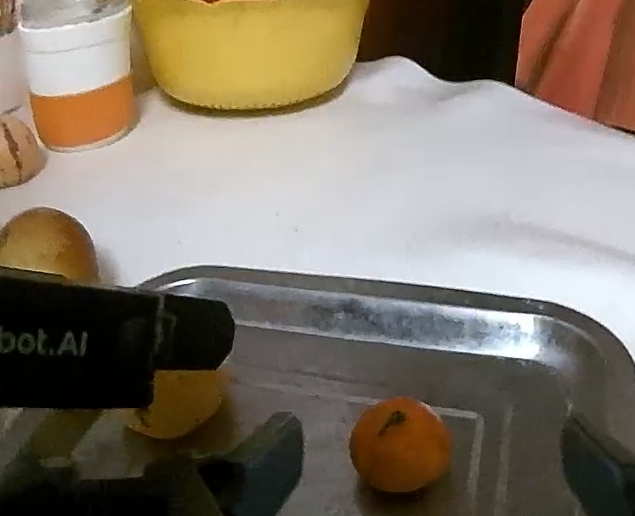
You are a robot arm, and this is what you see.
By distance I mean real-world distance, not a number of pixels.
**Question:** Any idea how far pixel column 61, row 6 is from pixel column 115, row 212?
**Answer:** 17.0 cm

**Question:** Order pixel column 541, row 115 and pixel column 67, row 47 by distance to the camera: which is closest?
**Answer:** Pixel column 67, row 47

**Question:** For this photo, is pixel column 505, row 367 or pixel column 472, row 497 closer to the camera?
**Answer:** Pixel column 472, row 497

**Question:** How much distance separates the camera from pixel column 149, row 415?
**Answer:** 19.4 cm

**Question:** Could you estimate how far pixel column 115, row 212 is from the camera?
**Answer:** 35.2 cm

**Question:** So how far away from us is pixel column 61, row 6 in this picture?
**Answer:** 39.9 cm

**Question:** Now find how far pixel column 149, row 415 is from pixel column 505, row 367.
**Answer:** 12.7 cm

